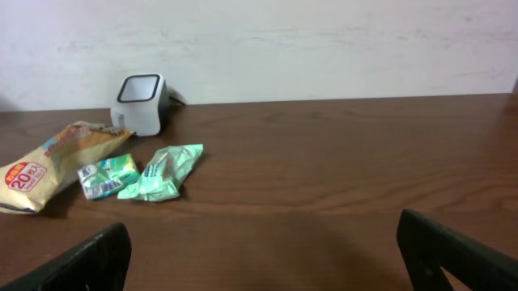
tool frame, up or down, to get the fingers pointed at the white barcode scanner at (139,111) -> down
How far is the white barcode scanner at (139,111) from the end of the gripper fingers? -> 17 in
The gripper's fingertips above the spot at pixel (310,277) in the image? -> yes
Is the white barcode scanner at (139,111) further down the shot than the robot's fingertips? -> no
